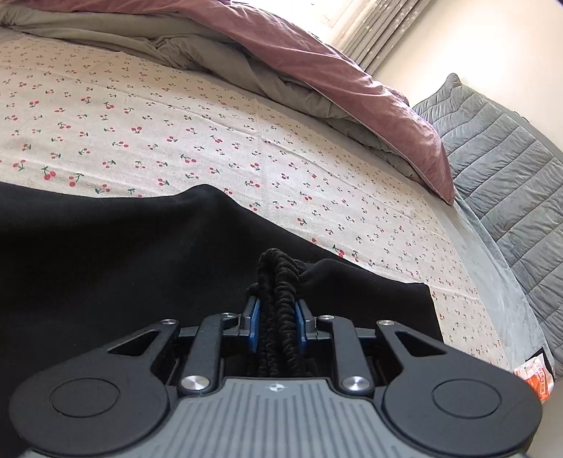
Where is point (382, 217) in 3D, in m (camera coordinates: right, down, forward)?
(0.178, -0.021, 0.460)

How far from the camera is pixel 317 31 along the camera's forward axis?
1.906 m

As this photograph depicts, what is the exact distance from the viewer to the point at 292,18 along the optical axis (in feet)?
5.922

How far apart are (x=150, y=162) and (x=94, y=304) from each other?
162mm

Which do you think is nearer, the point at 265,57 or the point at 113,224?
the point at 113,224

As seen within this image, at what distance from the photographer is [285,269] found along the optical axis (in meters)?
0.143

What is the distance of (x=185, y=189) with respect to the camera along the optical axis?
24.3cm

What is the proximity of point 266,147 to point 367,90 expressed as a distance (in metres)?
0.453

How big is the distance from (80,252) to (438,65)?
7.560 ft

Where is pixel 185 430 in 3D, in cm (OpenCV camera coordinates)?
(-2.0, 4.3, 4.4)

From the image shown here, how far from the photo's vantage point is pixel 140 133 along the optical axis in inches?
10.42

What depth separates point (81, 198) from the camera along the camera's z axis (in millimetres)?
143

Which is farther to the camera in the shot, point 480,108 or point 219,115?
point 480,108

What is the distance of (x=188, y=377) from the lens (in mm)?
62

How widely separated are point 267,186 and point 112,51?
443 mm

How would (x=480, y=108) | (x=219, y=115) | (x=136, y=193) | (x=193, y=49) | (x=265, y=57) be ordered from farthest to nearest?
(x=480, y=108) → (x=265, y=57) → (x=193, y=49) → (x=219, y=115) → (x=136, y=193)

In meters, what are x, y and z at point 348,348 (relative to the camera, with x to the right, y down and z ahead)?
(0.020, 0.036, 0.075)

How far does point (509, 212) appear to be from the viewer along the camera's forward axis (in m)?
0.878

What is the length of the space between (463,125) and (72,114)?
166.1 cm

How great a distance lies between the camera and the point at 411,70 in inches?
71.18

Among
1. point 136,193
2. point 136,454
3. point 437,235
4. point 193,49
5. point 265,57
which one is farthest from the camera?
point 437,235

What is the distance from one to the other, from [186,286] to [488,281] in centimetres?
90.6

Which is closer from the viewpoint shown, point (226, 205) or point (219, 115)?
point (226, 205)
